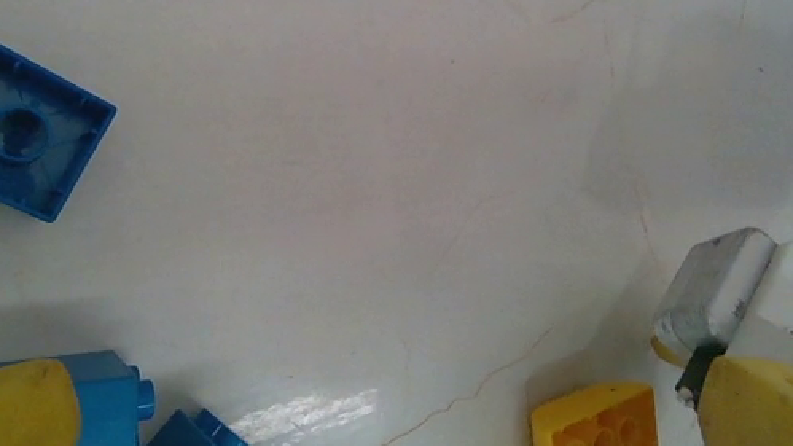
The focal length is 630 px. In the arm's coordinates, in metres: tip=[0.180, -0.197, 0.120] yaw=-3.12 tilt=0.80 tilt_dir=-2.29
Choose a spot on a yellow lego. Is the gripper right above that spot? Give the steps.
Yellow lego: pixel (596, 434)
Where the gripper would land: (179, 313)
Gap right in the image: about 0.157 m
Gap up in the image: about -0.057 m
Image right, in the arm's axes = (cos(yaw), sin(yaw)) = (cos(-3.12), sin(-3.12)) = (-1.000, -0.022)
Image up, in the arm's axes = (-sin(yaw), cos(yaw)) = (0.022, -1.000)
Move = gap right * image right + gap up * image up = 0.157 * (-1.000, -0.022) + (-0.057) * (0.022, -1.000) = (-0.158, 0.054) m
New position = tip + move = (0.180, -0.197) + (-0.158, 0.054) = (0.022, -0.143) m
Distance to move = sqrt((-0.158)^2 + 0.054^2) = 0.167 m
Lined up (within 0.02 m)? 0.167 >= 0.02, so no
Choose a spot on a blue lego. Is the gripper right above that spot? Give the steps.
Blue lego: pixel (16, 131)
Where the gripper would land: (179, 313)
Gap right in the image: about -0.045 m
Gap up in the image: about 0.047 m
Image right, in the arm's axes = (cos(yaw), sin(yaw)) = (cos(-3.12), sin(-3.12)) = (-1.000, -0.022)
Image up, in the arm's axes = (-sin(yaw), cos(yaw)) = (0.022, -1.000)
Move = gap right * image right + gap up * image up = -0.045 * (-1.000, -0.022) + 0.047 * (0.022, -1.000) = (0.046, -0.046) m
New position = tip + move = (0.180, -0.197) + (0.046, -0.046) = (0.226, -0.243) m
Distance to move = sqrt(0.046^2 + (-0.046)^2) = 0.065 m
Lined up (within 0.02 m)? 0.065 >= 0.02, so no
